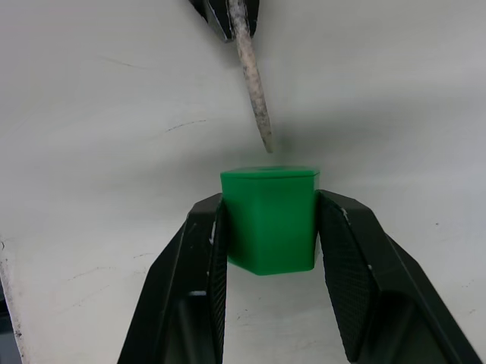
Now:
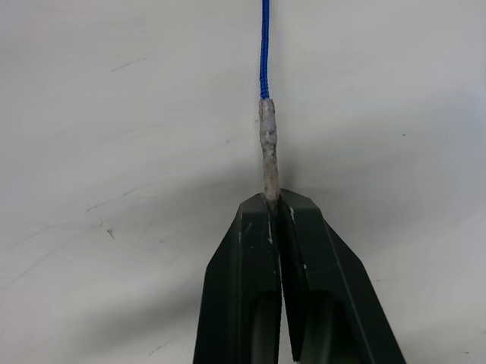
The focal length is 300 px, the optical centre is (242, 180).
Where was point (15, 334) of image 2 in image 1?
[68, 350]
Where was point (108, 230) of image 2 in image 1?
hidden
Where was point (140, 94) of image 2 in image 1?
[193, 155]
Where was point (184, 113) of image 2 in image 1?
hidden
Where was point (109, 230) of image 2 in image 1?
hidden
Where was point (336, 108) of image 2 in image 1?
[379, 191]
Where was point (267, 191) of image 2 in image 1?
moved
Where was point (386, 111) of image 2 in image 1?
[430, 199]
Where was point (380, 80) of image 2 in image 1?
[430, 167]
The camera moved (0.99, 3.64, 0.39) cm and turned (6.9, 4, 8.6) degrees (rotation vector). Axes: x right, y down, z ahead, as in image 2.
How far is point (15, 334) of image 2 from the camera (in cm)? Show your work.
In image 1: (68, 350)
Lens distortion: small
With the camera's turn undone = (68, 350) rotated by (-6.9, -4, -8.6) degrees = (56, 441)
Shift in y = 441 - 334 = 107 px
Pixels from centre = 441 - 180 = 261 px
Depth = (focal length * move down - pixels from centre * move ahead) / shift = (300 * 3.64 - 261 * 0.39) / 107 = (1092 - 101.79) / 107 = 990.21 / 107 = 9.3 cm
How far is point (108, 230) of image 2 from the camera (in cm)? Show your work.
In image 1: hidden, so can't triangulate
Depth: about 9.7 cm
